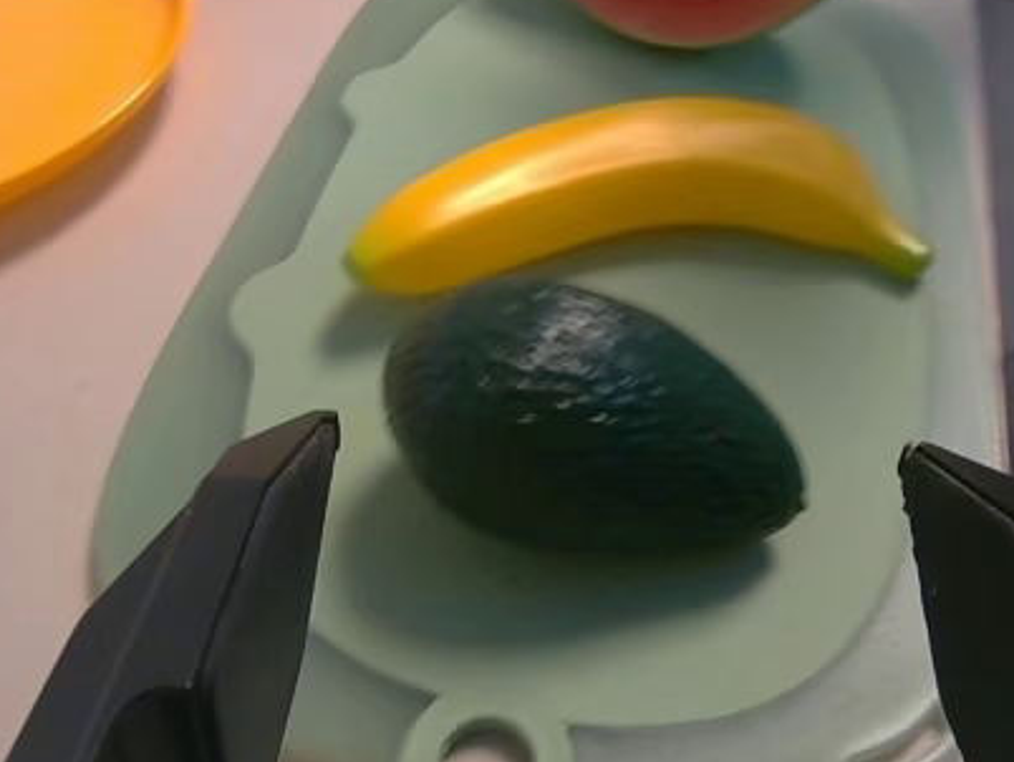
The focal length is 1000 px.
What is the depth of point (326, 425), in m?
0.121
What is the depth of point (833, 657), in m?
0.212
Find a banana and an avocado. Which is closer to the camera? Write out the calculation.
Banana: at (684, 160), depth ≈ 27.7 cm
Avocado: at (556, 412), depth ≈ 19.2 cm
Compare the depths: 19.2 < 27.7
Answer: avocado
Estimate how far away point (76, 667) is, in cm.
7.9
